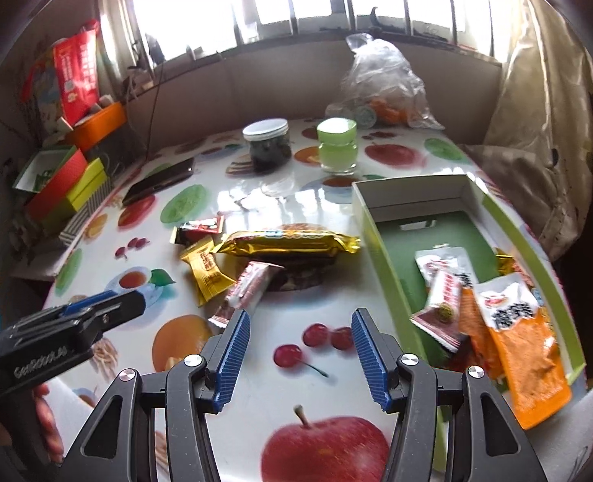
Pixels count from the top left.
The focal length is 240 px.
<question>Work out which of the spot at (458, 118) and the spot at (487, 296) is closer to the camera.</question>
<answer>the spot at (487, 296)</answer>
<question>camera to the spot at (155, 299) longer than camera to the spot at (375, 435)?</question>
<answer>yes</answer>
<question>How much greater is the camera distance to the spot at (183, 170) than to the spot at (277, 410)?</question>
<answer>26.0 centimetres</answer>
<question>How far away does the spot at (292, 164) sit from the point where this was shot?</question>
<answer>34.4 centimetres</answer>
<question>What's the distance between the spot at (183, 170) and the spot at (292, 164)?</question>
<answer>20.4 centimetres</answer>
